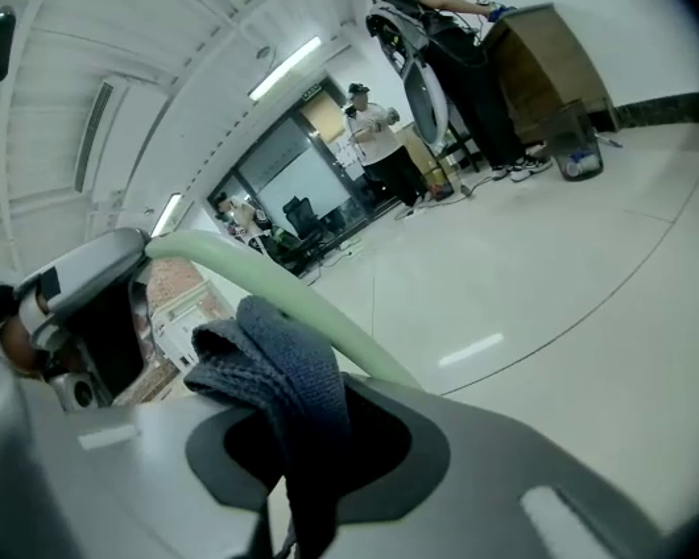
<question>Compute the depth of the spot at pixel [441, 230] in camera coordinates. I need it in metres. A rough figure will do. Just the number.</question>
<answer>1.01</answer>
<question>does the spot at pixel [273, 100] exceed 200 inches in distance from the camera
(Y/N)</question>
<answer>N</answer>
